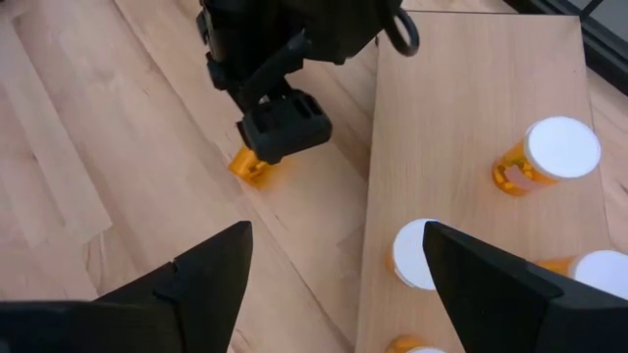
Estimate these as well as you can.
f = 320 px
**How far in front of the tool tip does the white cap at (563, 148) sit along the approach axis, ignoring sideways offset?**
approximately 11.3 cm

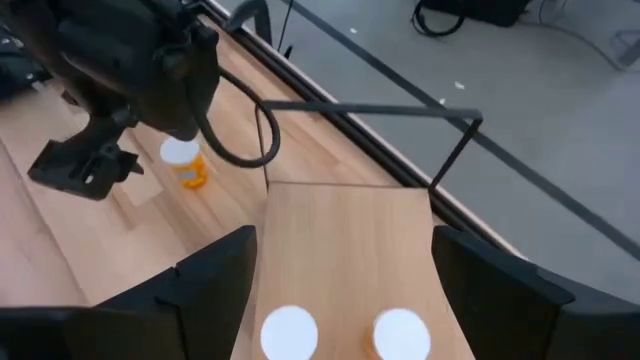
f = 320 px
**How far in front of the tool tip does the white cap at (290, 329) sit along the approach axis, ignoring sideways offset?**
approximately 9.3 cm

